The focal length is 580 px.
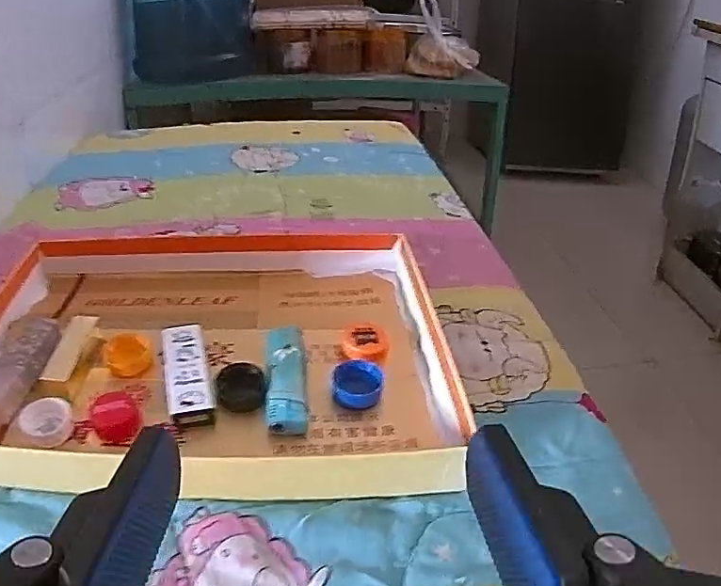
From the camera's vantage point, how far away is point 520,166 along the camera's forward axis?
2222mm

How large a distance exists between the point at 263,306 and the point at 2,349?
7.49 inches

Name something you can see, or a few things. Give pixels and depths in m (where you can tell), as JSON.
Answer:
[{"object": "white box", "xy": [188, 372], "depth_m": 0.323}, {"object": "dark fridge", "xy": [569, 6], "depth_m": 1.883}, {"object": "clear small bottle", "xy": [16, 363]}, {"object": "shallow orange-rimmed cardboard tray", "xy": [193, 473]}, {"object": "teal stick", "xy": [284, 382], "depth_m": 0.324}]

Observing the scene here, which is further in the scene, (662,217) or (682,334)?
(662,217)

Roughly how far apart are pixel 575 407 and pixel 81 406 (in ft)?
0.98

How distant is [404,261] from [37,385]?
0.901 ft

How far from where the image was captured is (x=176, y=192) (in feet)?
1.97

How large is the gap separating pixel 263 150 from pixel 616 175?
206.0cm

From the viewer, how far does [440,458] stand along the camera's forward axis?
0.861ft

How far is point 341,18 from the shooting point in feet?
3.68

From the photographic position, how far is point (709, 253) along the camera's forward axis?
4.543ft

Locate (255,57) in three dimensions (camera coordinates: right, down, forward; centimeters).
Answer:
(-22.1, -50.6, 115.5)

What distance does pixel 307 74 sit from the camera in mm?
1150

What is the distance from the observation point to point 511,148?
2160 mm

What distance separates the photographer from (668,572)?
0.07m

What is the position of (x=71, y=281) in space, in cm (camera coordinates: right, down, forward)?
(-23.4, -0.9, 42.7)

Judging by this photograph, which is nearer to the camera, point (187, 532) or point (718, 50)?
point (187, 532)

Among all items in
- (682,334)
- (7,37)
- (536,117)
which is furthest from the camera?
(536,117)
